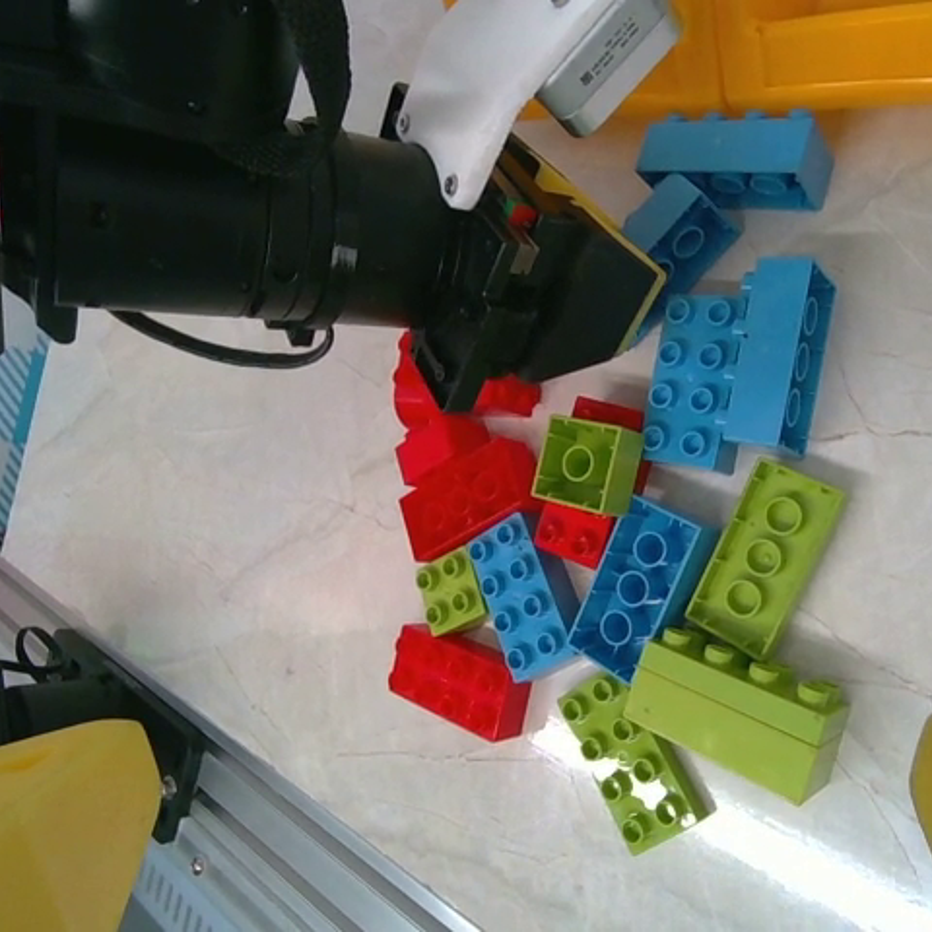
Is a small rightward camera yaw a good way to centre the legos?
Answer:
Yes.
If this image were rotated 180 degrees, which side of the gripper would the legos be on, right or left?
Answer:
Left.
